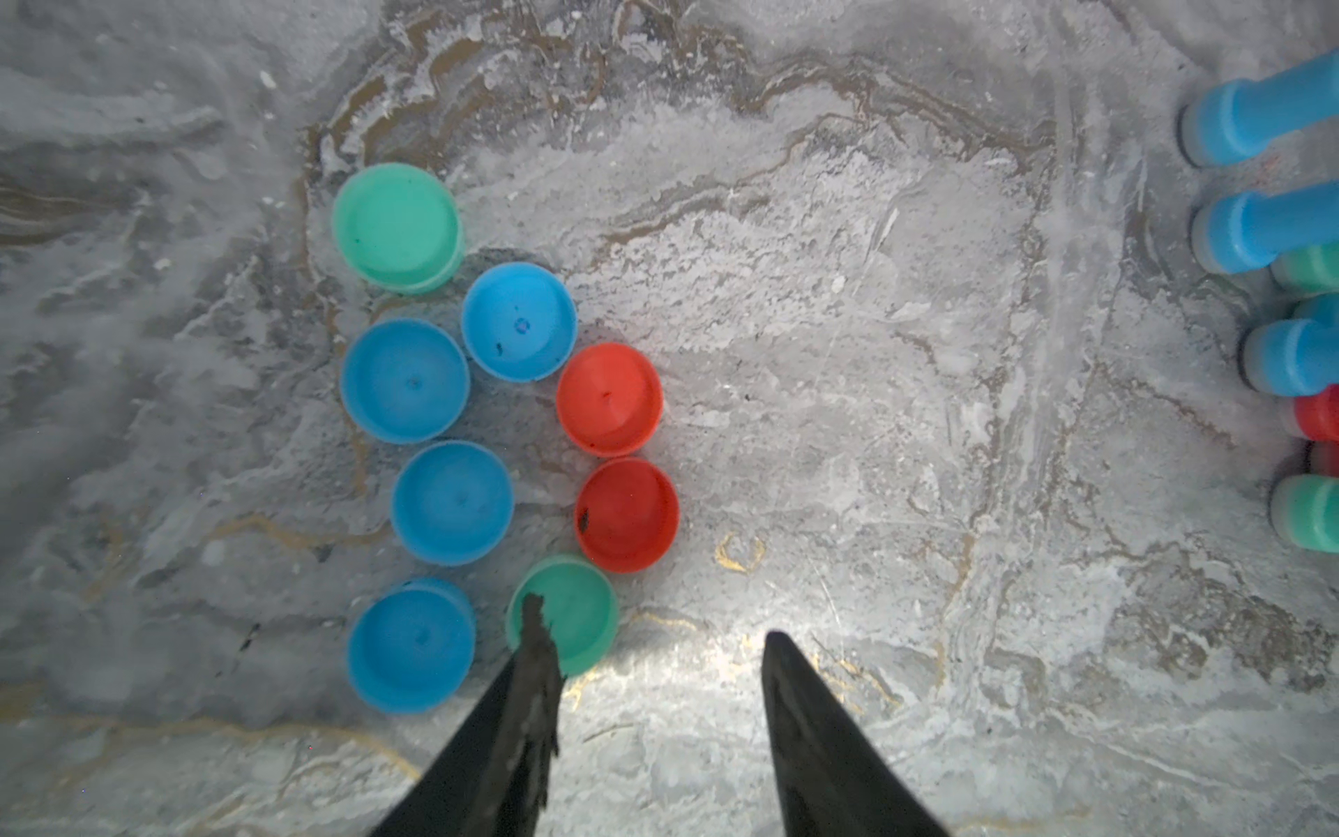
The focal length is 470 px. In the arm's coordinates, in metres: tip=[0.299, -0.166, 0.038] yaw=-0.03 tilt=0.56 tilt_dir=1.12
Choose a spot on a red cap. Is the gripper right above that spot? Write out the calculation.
Red cap: pixel (625, 521)
Spot straight below the gripper: (632, 603)
Error right in the image: about -0.003 m
Error up in the image: about 0.021 m
Image right, in the arm's axes = (cos(yaw), sin(yaw)) = (cos(-0.03), sin(-0.03)) = (1.000, -0.030)
Image up, in the arm's axes = (-sin(yaw), cos(yaw)) = (0.030, 1.000)
Move = error right * image right + error up * image up = -0.003 * (1.000, -0.030) + 0.021 * (0.030, 1.000) = (-0.002, 0.021) m
Goal = tip + move = (0.299, -0.166) + (-0.002, 0.021) = (0.297, -0.145) m
Distance to move = sqrt((-0.002)^2 + 0.021^2) = 0.021 m
Lined up (within 0.02 m)? 0.021 >= 0.02, so no
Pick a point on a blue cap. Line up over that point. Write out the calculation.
Blue cap: pixel (411, 643)
Spot straight below the gripper: (632, 603)
Error right in the image: about -0.052 m
Error up in the image: about -0.003 m
Image right, in the arm's axes = (cos(yaw), sin(yaw)) = (cos(-0.03), sin(-0.03)) = (1.000, -0.030)
Image up, in the arm's axes = (-sin(yaw), cos(yaw)) = (0.030, 1.000)
Move = error right * image right + error up * image up = -0.052 * (1.000, -0.030) + (-0.003) * (0.030, 1.000) = (-0.052, -0.001) m
Goal = tip + move = (0.299, -0.166) + (-0.052, -0.001) = (0.247, -0.167) m
Distance to move = sqrt((-0.052)^2 + (-0.001)^2) = 0.052 m
Lined up already (within 0.02 m)? 0.052 >= 0.02, so no
